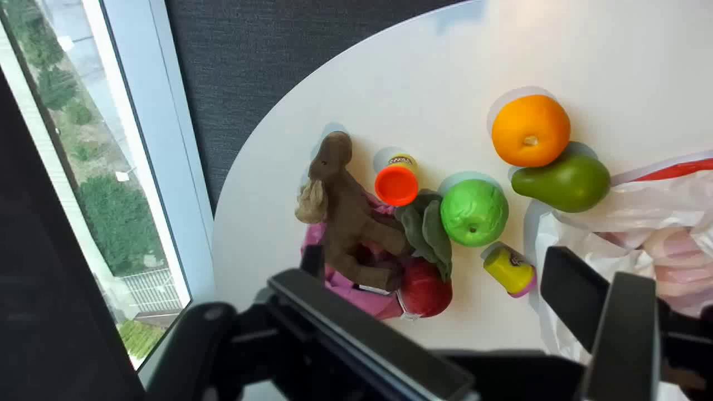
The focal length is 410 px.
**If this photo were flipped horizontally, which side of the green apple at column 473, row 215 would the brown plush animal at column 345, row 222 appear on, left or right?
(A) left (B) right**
B

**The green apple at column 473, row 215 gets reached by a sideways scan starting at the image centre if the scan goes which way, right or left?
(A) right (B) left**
A

